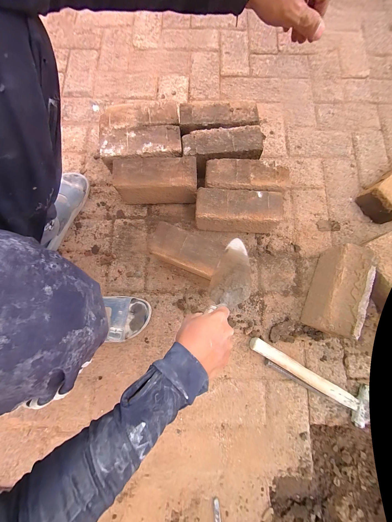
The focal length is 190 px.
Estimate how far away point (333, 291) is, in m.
0.443
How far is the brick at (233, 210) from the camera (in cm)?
51.3
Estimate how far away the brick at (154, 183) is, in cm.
53.2
